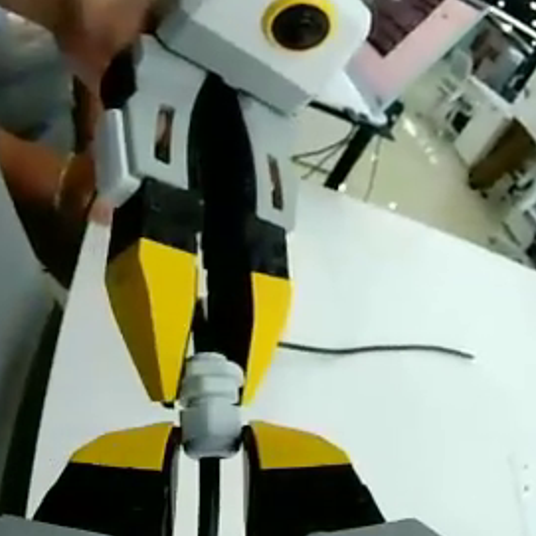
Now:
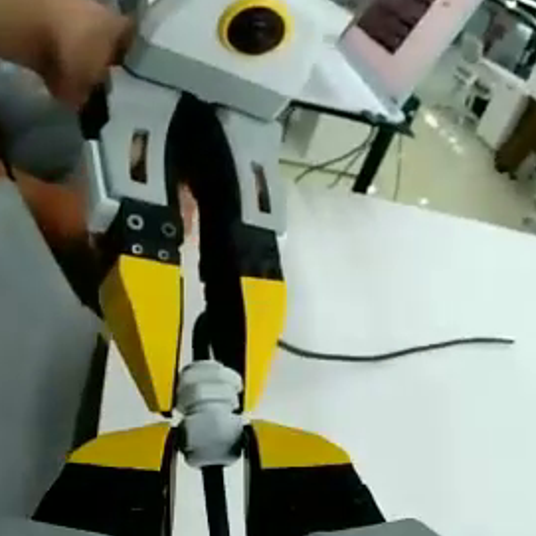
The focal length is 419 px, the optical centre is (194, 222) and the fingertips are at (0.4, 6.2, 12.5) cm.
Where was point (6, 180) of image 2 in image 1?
out of view
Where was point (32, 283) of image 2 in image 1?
out of view
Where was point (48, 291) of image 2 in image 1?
[11, 252]
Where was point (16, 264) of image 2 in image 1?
out of view
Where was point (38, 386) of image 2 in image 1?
out of view
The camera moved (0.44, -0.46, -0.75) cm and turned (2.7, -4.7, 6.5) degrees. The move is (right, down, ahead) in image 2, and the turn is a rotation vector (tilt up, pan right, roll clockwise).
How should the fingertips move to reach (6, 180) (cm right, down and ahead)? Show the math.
Same point in image 1: out of view, so can't triangulate
Depth: about 28.8 cm
Right of the camera: about -13.9 cm
Down from the camera: about -3.1 cm
From the fingertips = (right, down, depth) - fingertips = (-13.9, -3.1, 28.8) - (0.4, 6.2, 12.5) = (-14.3, -9.3, 16.3) cm
Between the fingers? no
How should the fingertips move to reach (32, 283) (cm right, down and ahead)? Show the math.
Same point in image 1: out of view, so can't triangulate
Depth: about 31.3 cm
Right of the camera: about -12.8 cm
Down from the camera: about 4.8 cm
From the fingertips = (right, down, depth) - fingertips = (-12.8, 4.8, 31.3) - (0.4, 6.2, 12.5) = (-13.2, -1.4, 18.8) cm
Between the fingers? no
